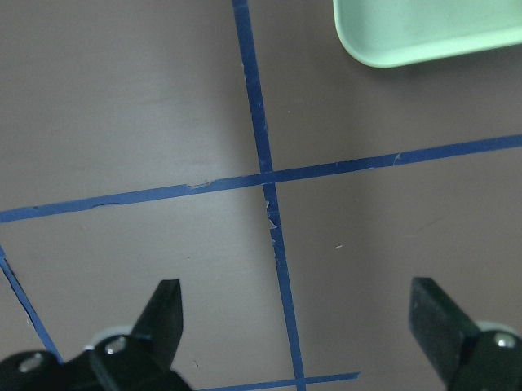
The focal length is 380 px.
Input: Does the end effector need a leftward or rightward shift to align with the rectangular mint-green tray at (385, 32)?
Output: right
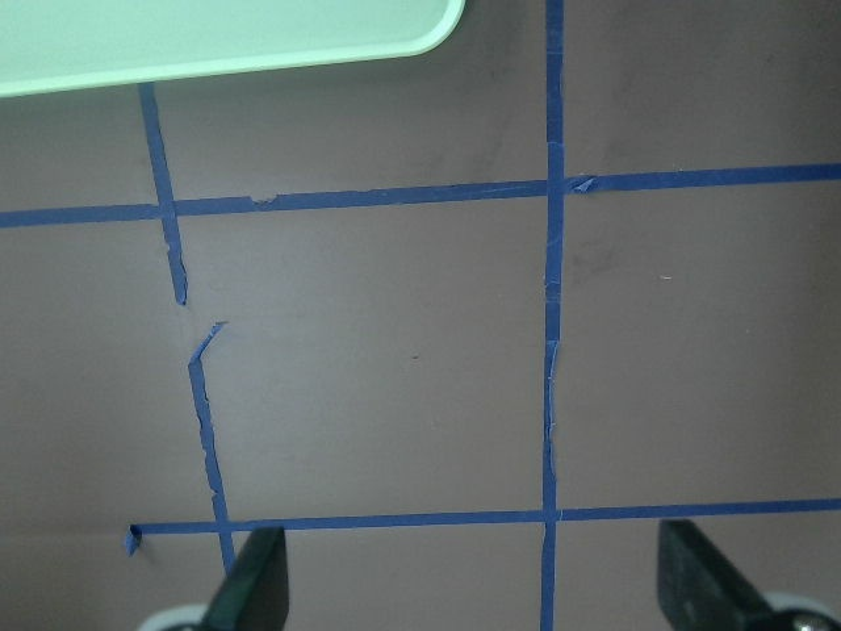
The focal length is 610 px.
Input: Does the end effector need a leftward or rightward shift to align with the rectangular mint-green tray at (59, 45)?
Output: left
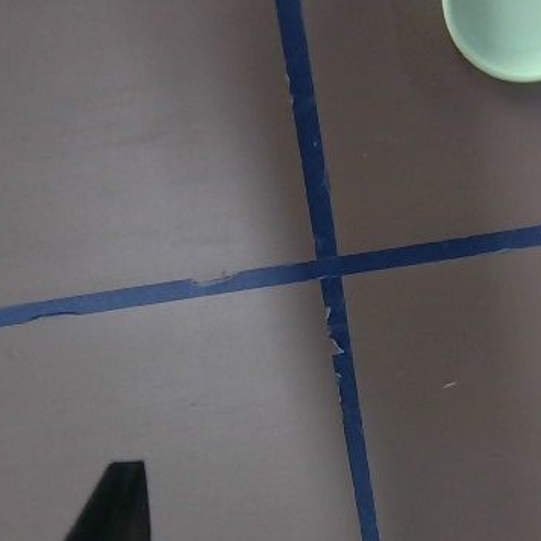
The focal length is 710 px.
Input: Does the end effector need a leftward or rightward shift to align with the rectangular mint-green tray at (535, 9)?
Output: right
